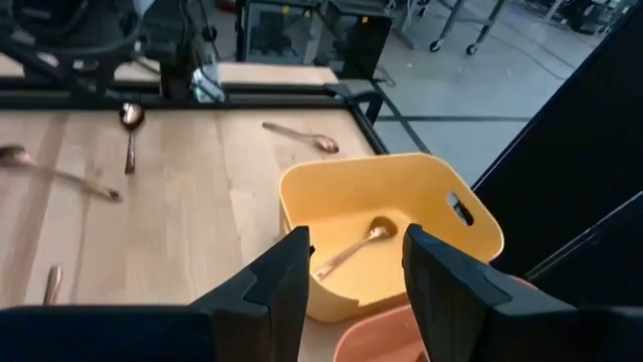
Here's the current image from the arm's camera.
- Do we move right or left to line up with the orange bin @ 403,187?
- right
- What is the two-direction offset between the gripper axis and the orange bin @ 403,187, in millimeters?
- 119 millimeters right and 137 millimeters down
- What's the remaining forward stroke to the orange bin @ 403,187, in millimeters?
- ~398 millimeters
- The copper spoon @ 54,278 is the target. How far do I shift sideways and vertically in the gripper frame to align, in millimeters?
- 320 millimeters left and 176 millimeters down
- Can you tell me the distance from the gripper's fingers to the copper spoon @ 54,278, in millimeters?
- ~422 millimeters
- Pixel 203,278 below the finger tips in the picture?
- yes
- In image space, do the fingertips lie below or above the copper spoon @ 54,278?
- above
